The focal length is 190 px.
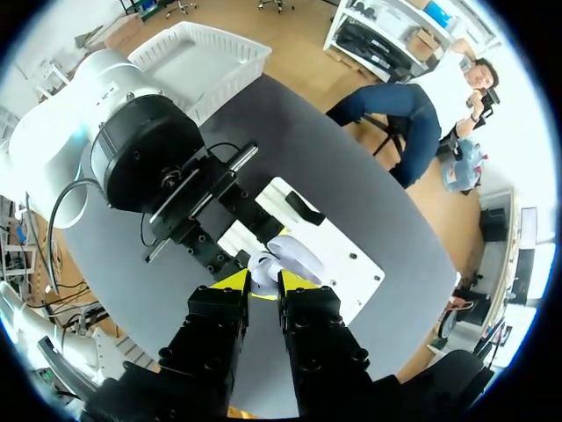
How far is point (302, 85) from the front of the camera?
1220 millimetres

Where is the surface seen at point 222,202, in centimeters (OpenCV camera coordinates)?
(-3.7, -0.2, 14.2)

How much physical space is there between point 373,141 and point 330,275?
1.282m

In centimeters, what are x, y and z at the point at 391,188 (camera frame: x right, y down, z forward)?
(26.3, -3.6, 34.5)

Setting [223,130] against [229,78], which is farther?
[223,130]

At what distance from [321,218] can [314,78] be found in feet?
4.790

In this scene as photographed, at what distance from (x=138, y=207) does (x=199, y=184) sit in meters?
0.050

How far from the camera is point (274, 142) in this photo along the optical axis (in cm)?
33.3

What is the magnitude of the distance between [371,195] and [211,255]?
1.066 feet

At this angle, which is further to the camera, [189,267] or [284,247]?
[189,267]

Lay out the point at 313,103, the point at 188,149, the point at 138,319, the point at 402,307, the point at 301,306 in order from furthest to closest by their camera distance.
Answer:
the point at 313,103, the point at 402,307, the point at 138,319, the point at 188,149, the point at 301,306

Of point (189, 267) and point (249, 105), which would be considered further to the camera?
point (249, 105)

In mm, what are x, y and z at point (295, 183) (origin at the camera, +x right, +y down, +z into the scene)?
(44, -38, 325)

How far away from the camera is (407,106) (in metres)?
0.652

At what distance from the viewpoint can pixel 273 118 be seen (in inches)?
13.40

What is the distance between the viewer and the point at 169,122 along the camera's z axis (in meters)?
0.073

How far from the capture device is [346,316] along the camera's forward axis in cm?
29.5

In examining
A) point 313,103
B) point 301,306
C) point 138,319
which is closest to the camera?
point 301,306

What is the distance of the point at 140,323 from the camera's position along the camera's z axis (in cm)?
25.9

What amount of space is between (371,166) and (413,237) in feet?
0.647

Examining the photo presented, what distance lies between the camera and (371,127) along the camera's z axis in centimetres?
122.0

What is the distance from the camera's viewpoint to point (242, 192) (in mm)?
142

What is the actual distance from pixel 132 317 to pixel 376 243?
21.15 inches
